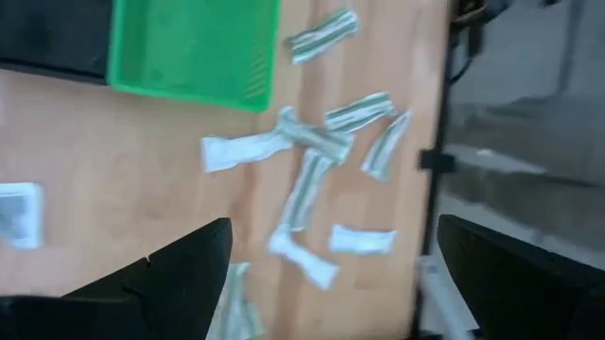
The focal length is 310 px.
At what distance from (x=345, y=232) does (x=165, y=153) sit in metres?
0.20

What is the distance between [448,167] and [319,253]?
19.6 cm

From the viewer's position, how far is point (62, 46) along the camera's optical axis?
23.6 centimetres

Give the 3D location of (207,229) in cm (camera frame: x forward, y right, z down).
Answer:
(9.4, -3.0, 1.7)

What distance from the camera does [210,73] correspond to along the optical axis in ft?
0.91

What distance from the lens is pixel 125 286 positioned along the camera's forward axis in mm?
61

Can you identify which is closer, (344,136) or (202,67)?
(202,67)

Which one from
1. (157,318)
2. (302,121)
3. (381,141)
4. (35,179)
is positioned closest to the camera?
(157,318)

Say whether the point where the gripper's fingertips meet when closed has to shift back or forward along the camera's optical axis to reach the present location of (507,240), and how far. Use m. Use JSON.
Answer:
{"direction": "back", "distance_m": 0.028}

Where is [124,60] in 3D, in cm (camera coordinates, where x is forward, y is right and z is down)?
(21.7, -12.9, -8.0)

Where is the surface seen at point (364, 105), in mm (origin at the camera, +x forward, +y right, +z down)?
(337, 65, -75)

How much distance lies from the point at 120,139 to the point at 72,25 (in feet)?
0.31

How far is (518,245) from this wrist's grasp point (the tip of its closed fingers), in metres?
0.06

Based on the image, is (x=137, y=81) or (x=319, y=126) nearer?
(x=137, y=81)

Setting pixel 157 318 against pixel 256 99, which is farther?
pixel 256 99

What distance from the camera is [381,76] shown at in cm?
34.6

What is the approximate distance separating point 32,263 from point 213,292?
0.24 m

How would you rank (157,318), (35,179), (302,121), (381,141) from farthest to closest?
(381,141) > (302,121) > (35,179) > (157,318)

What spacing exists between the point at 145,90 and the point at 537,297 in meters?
0.23

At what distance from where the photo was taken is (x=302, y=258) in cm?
32.1

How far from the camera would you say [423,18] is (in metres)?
0.36

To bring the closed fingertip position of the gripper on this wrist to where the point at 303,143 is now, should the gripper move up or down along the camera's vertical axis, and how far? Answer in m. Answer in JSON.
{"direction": "up", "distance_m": 0.049}

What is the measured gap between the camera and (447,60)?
380 millimetres

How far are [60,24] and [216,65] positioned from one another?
119 millimetres

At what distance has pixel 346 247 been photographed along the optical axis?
33.8 cm

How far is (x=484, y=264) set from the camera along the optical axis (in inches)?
3.23

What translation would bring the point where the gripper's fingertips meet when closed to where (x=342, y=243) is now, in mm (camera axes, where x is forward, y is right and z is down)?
(227, 31, 58)
